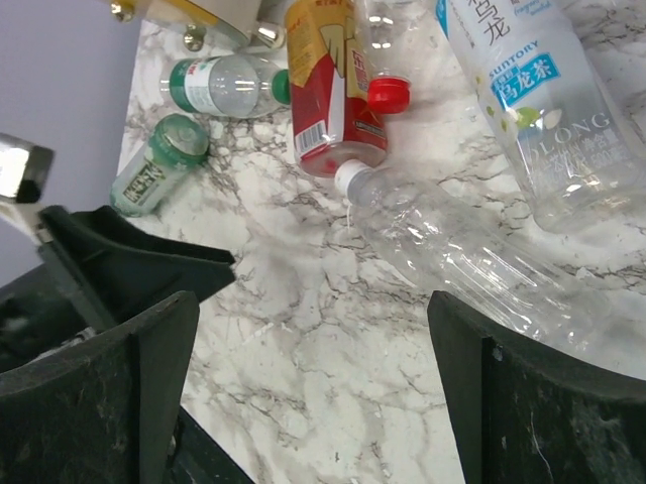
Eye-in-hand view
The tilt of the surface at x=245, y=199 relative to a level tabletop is 0 degrees.
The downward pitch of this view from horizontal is 47 degrees.
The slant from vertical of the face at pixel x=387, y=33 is 89 degrees.
